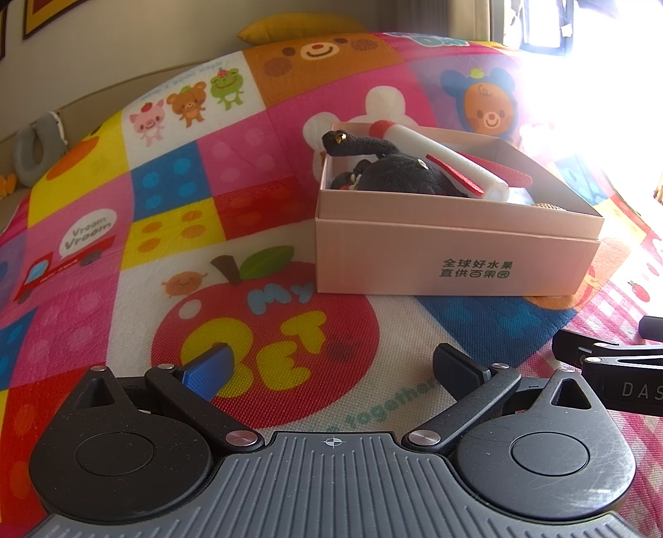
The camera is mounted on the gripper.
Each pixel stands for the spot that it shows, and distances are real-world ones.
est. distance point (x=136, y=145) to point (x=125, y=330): 0.284 m
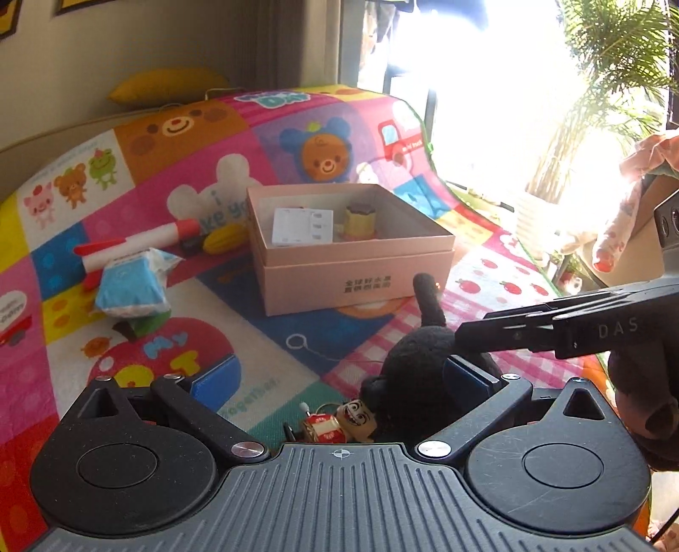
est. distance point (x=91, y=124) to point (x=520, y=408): 1.155 m
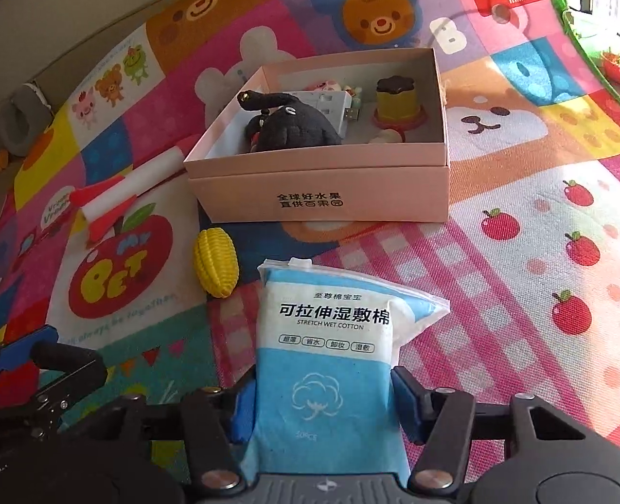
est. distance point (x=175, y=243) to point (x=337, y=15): 0.321 m
